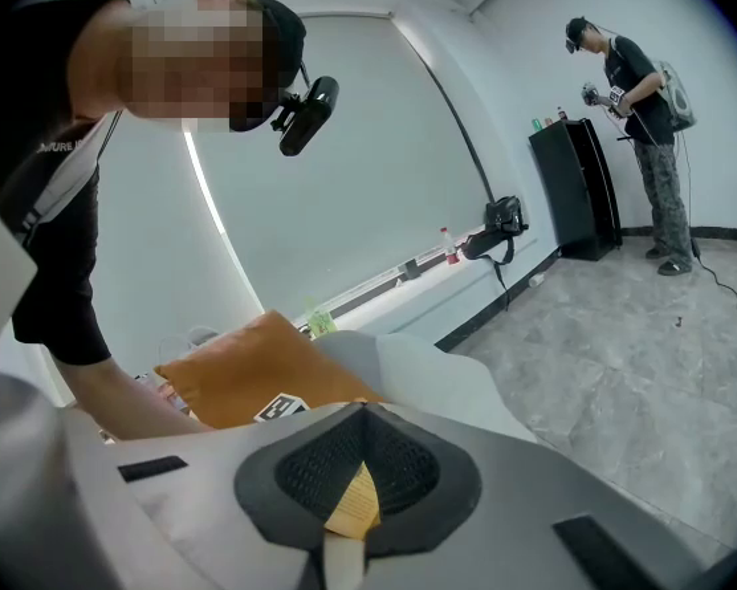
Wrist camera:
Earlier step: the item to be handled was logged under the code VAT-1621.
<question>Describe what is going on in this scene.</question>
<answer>Two people wearing caps with devices on them are in a pale room with a grey tiled floor. One leans in close on the left, while the other stands on the far right holding some equipment. A gripper in the foreground has a small yellow piece between its dark jaws, near a cushion.</answer>
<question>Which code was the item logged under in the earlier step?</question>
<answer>The item was logged under the code VAT-1621.</answer>
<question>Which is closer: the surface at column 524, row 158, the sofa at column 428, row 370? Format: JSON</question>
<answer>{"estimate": "sofa at column 428, row 370"}</answer>
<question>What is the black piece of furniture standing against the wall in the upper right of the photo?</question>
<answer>A cabinet</answer>
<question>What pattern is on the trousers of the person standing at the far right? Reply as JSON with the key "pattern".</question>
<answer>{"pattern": "camouflage"}</answer>
